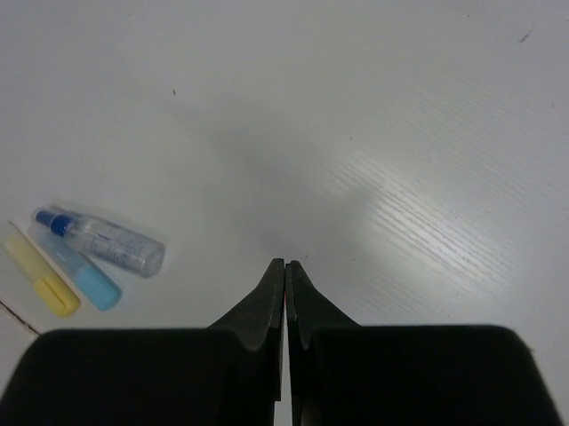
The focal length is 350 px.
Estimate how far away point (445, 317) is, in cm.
28.8
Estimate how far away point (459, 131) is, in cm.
28.0
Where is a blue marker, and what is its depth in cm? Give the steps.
Pixel: (103, 293)
Edge pixels: (36, 225), (114, 303)
Span in pixels = sqrt((114 - 36)**2 + (303 - 225)**2) = 110 px
Actual span ~ 11.2 cm
Depth = focal length * actual span / span in pixels = 350 * 11.2 / 110 = 35.6 cm
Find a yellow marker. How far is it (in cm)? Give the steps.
Pixel: (58, 296)
Edge pixels: (28, 279), (46, 263)
Span in pixels = sqrt((46 - 28)**2 + (279 - 263)**2) = 24 px
Actual span ~ 2.3 cm
Depth = focal length * actual span / span in pixels = 350 * 2.3 / 24 = 33.5 cm
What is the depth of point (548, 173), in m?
0.27
